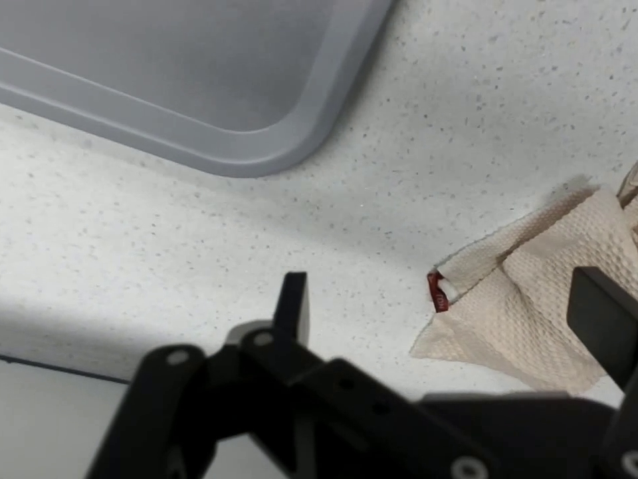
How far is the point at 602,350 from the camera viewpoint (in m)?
0.14

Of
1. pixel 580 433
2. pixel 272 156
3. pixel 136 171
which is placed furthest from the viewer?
pixel 136 171

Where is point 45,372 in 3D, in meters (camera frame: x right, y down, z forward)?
(-0.229, 0.112, 0.424)

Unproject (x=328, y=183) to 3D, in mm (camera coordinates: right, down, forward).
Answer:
(6, -34, 296)

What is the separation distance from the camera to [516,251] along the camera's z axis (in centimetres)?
31.5

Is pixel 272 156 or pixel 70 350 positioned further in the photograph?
pixel 70 350

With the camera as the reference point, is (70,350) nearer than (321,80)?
No

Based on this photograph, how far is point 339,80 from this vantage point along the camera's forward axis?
23.7 centimetres

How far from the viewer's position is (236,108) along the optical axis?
10.32 inches

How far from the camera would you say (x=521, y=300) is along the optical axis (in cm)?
33.1

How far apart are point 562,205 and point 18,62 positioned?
1.033 ft

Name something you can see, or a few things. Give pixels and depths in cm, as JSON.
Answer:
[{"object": "crumpled beige waffle-weave towel", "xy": [609, 233], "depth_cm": 26.6}]

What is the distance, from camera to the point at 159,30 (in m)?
0.24

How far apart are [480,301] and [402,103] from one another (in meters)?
0.16

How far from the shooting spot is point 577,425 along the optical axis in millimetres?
84

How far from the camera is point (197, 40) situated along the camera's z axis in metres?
0.24

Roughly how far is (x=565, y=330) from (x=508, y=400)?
260 mm

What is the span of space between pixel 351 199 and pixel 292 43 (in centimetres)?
10.2
